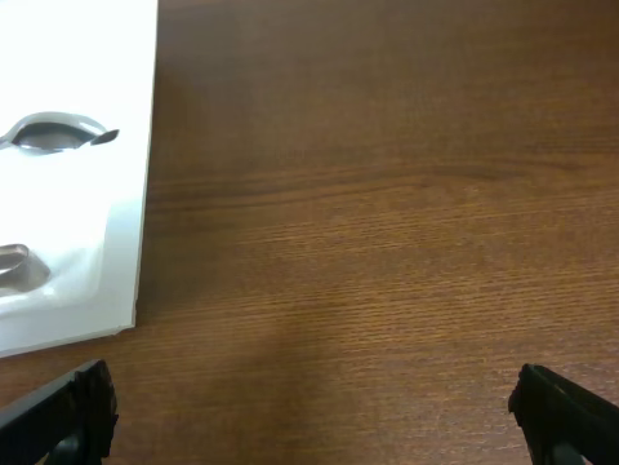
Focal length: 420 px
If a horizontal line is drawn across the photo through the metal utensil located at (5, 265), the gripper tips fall below it.
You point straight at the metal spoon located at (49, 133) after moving 18.9 cm left and 1.2 cm up.
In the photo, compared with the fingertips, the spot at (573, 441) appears lower.
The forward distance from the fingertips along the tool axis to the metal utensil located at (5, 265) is 12.4 cm.
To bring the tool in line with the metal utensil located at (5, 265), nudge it left.
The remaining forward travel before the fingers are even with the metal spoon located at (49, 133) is 22.3 cm.
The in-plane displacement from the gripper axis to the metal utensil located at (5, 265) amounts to 16.8 cm left and 3.9 cm down.
